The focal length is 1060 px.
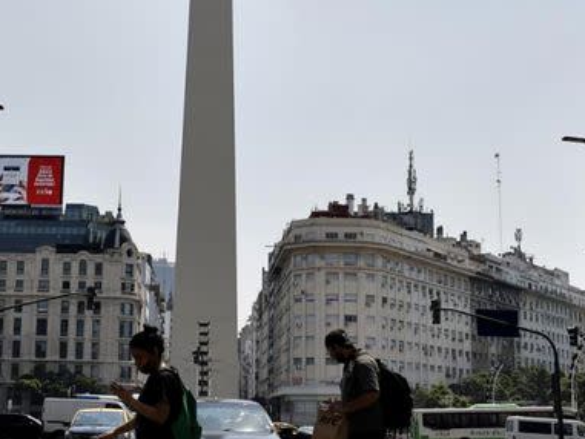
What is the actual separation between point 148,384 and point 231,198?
42.5 m

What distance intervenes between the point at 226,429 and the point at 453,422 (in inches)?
1935

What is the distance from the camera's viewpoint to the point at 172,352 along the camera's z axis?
52.2 metres

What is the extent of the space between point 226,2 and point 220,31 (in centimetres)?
138

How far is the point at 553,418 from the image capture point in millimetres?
59590

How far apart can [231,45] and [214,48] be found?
0.85 m

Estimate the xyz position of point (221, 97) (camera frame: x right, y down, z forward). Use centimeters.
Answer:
(-328, -566, 4894)

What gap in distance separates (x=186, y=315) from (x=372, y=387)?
142ft

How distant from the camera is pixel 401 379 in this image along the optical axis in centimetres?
929

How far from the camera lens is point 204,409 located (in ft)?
48.5

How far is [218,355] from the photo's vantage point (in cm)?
5401

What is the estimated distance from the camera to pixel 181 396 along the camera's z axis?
7302mm

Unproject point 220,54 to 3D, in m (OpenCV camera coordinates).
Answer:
(-3.34, -7.63, 48.69)

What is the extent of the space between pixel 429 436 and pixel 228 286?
1757cm

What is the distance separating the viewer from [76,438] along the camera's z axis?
26596mm

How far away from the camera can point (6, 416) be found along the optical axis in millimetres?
49583

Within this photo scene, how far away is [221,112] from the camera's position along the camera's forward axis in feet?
161

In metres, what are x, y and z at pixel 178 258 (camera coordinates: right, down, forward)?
(-5.47, 1.88, 50.74)
